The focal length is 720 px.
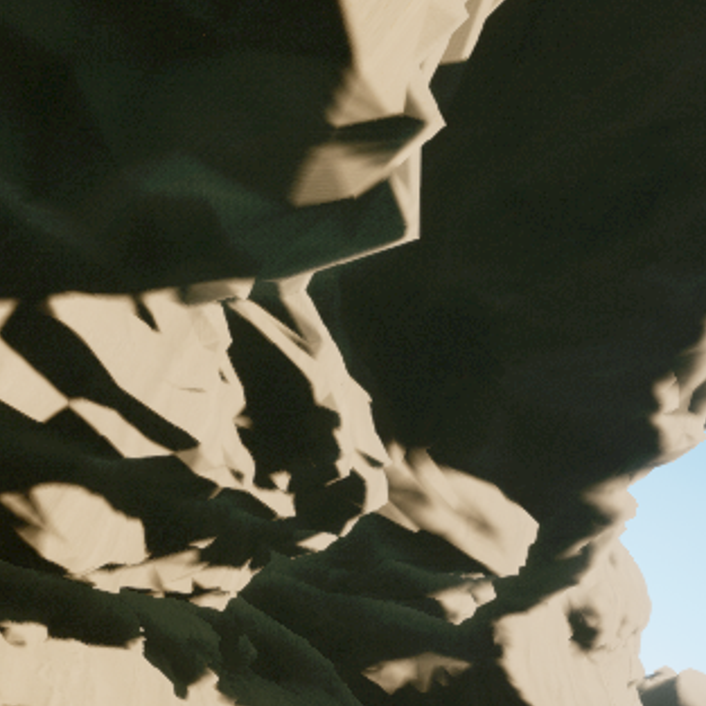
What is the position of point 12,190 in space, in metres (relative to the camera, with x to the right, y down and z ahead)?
(-3.49, -1.65, 8.63)

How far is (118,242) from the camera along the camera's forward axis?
10.6 metres

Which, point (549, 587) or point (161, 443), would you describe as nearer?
point (161, 443)

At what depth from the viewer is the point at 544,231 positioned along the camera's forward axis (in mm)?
21095

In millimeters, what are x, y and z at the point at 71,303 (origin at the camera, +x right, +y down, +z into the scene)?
(-3430, -554, 9967)

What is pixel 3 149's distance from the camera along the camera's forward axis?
7.95 meters

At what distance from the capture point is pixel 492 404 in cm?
2248

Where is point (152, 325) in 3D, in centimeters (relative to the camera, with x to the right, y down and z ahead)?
(-301, -35, 1211)

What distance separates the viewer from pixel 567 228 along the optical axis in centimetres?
2103

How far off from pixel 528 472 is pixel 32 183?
2062 cm

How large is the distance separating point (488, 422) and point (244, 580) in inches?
354

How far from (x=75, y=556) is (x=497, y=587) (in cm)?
2155

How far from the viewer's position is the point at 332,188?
920 cm

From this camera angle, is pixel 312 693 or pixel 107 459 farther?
pixel 312 693

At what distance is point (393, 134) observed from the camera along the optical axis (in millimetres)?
8375

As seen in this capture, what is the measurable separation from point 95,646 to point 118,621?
2.61 ft

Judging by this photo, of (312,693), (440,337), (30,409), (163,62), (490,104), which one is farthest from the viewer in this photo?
(312,693)

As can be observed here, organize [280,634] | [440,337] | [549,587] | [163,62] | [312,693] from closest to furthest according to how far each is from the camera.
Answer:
[163,62] < [440,337] < [549,587] < [312,693] < [280,634]

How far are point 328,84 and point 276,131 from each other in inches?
44.9

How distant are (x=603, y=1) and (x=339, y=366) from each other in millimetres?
10645

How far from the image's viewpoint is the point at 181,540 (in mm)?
15355

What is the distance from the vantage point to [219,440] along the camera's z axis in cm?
1312

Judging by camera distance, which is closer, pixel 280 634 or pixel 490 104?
pixel 490 104
